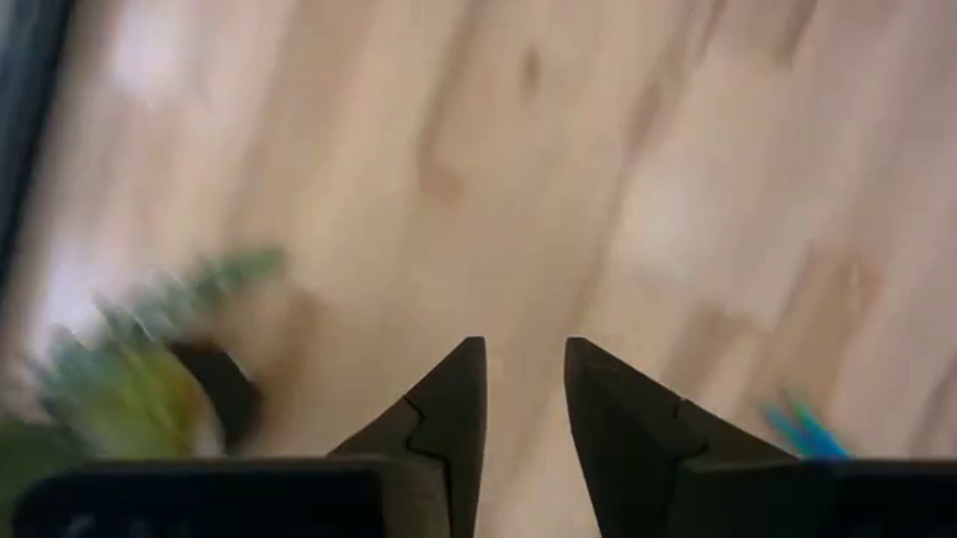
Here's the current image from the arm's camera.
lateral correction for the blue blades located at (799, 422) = right
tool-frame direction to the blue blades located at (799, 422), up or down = down
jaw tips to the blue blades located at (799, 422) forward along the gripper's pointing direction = 4.8 in
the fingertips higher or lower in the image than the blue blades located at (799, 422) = higher
